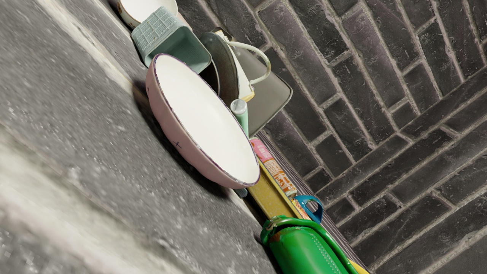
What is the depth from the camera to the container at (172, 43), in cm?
59.8
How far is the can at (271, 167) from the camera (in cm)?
72.5
